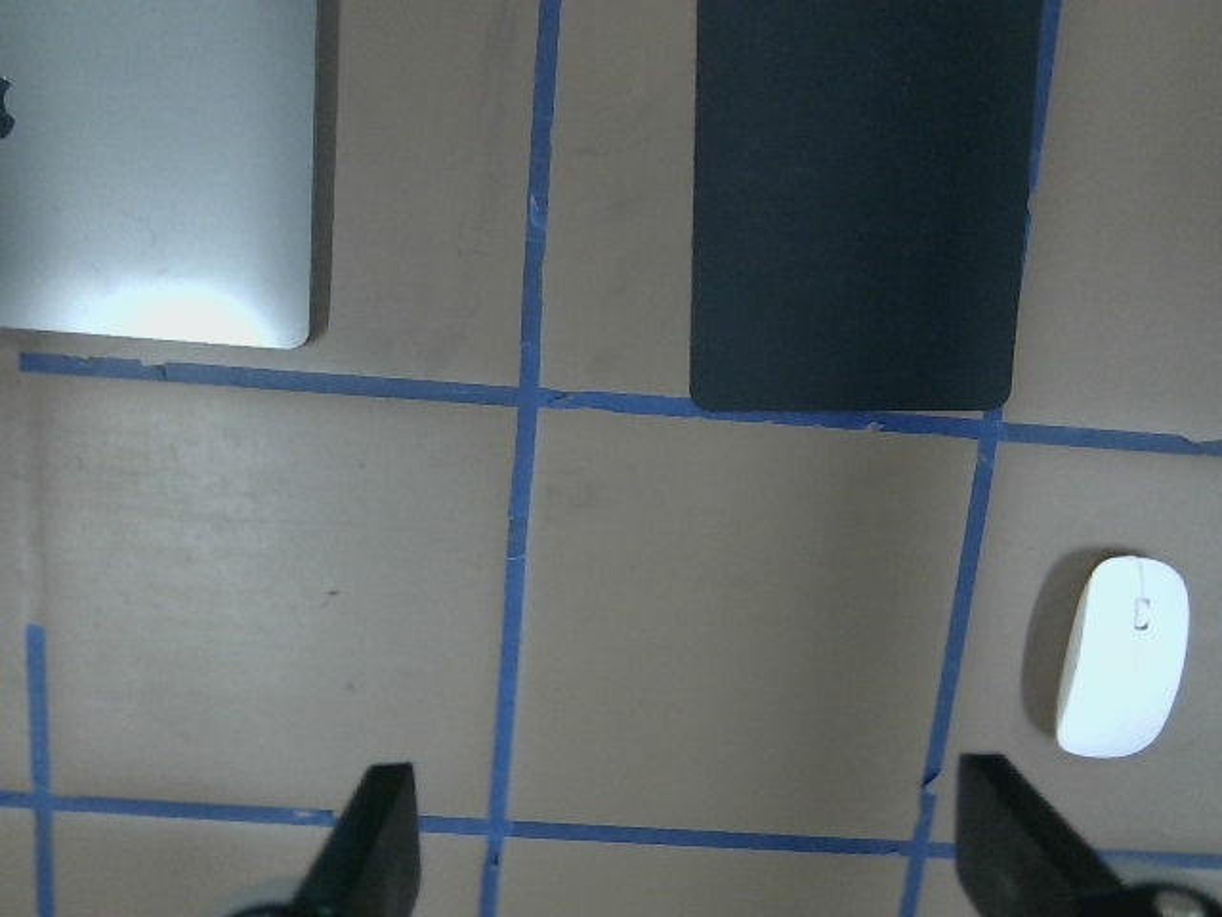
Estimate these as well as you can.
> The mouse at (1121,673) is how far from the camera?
46.7 cm
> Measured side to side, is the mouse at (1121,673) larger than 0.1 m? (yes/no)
no
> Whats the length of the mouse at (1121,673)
11.2 cm
